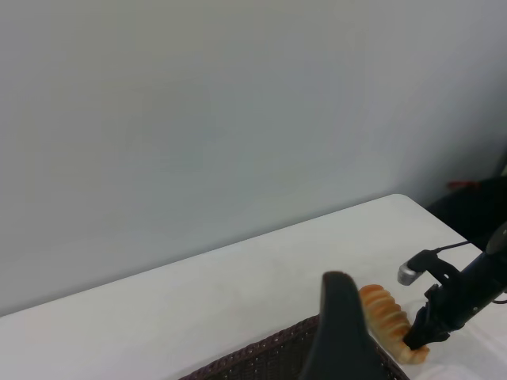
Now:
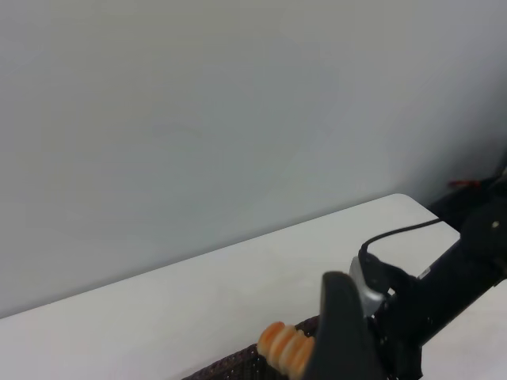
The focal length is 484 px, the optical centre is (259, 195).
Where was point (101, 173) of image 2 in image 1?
[99, 172]
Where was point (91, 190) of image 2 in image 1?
[89, 188]
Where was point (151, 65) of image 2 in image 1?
[150, 62]
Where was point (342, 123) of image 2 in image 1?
[341, 122]
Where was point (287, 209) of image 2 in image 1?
[285, 209]
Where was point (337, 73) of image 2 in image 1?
[336, 72]
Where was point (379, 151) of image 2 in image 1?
[378, 151]
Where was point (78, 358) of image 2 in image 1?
[75, 357]
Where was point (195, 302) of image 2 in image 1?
[193, 302]
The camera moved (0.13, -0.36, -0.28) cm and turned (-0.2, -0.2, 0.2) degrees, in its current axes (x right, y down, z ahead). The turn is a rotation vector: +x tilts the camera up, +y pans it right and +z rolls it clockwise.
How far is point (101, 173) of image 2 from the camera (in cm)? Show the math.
Match in image 1: (99, 172)
Lens distortion: small
Corrected for the turn = (99, 172) rotated by (0.2, 0.2, -0.2) degrees = (101, 171)
Disparity in y = 171 − 173 = -2 px, too small to triangulate
Estimated depth ≈ 65.1 cm
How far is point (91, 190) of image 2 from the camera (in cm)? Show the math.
Match in image 1: (89, 188)
Lens distortion: small
Corrected for the turn = (89, 188) rotated by (0.2, 0.2, -0.2) degrees = (91, 187)
Disparity in y = 187 − 190 = -3 px, too small to triangulate
Estimated depth ≈ 66.1 cm
